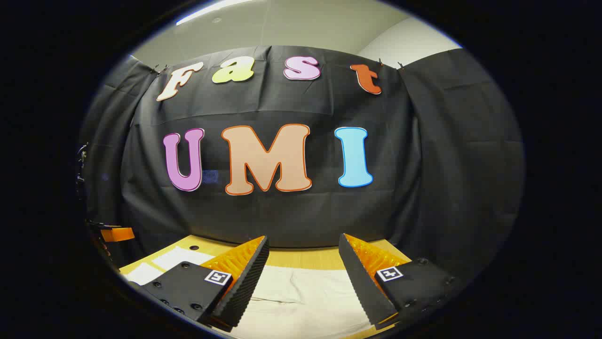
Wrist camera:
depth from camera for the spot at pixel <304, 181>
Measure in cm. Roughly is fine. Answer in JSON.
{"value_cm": 59}

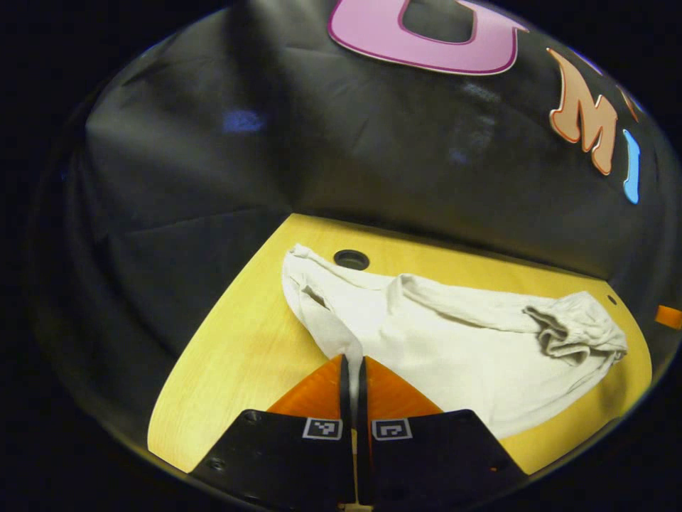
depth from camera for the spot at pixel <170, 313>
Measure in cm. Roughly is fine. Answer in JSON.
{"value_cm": 37}

